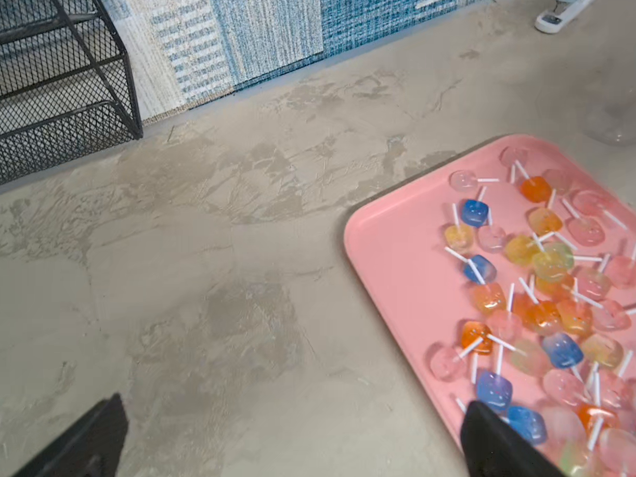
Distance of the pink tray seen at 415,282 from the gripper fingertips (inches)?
8.5 inches
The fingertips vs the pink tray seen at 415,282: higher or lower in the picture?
lower
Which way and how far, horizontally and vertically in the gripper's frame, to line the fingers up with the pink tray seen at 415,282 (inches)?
right by 3.9 inches, then down by 3.2 inches
